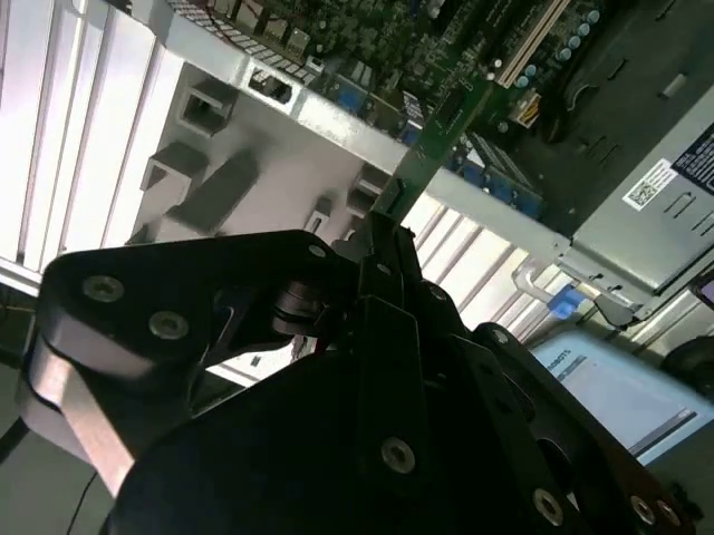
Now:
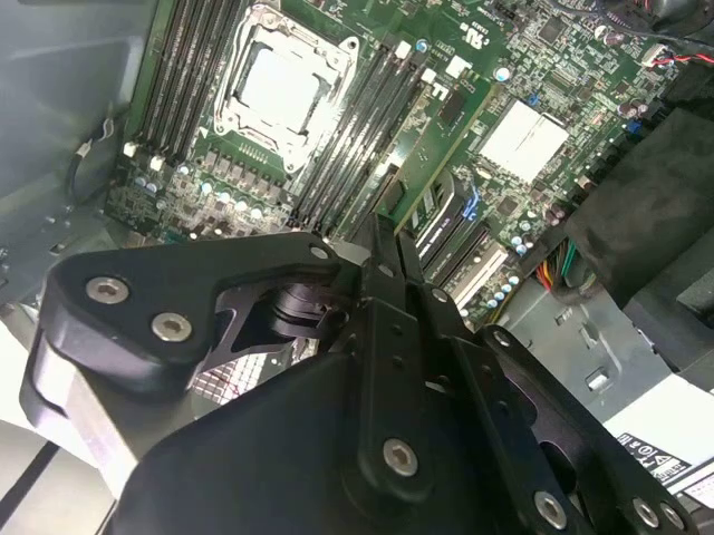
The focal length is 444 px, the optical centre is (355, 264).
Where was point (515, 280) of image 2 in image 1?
[595, 16]
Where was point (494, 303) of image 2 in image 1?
[568, 54]
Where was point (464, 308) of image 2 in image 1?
[531, 65]
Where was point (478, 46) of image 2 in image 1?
out of view
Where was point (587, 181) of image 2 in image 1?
out of view
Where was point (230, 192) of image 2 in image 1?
out of view
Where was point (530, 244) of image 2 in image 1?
out of view
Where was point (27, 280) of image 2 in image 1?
out of view
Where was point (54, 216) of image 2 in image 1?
out of view
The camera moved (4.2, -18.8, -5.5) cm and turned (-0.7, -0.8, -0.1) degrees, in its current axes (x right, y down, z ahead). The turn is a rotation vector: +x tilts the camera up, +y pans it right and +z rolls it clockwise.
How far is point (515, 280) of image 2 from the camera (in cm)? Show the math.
Same point in image 1: (595, 16)
Lens distortion: small
Corrected for the turn = (595, 16) rotated by (0.7, 0.8, 0.1) degrees = (605, 7)
Parallax in y = 7 − 280 = -273 px
Pixels from centre = 7 − 264 = -257 px
Depth = (focal length × move down − pixels from centre × move ahead) / parallax = (444 × (-18.8) − (-257) × (-5.5)) / (-273) = (-8347.2 − 1413.5) / (-273) = -9760.7 / (-273) = 35.8 cm
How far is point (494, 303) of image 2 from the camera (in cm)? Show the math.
Same point in image 1: (568, 54)
Lens distortion: small
Corrected for the turn = (568, 54) rotated by (0.7, 0.8, 0.1) degrees = (577, 46)
Parallax in y = 46 − 303 = -257 px
Pixels from centre = 46 − 264 = -218 px
Depth = (focal length × move down − pixels from centre × move ahead) / parallax = (444 × (-18.8) − (-218) × (-5.5)) / (-257) = (-8347.2 − 1199) / (-257) = -9546.2 / (-257) = 37.1 cm
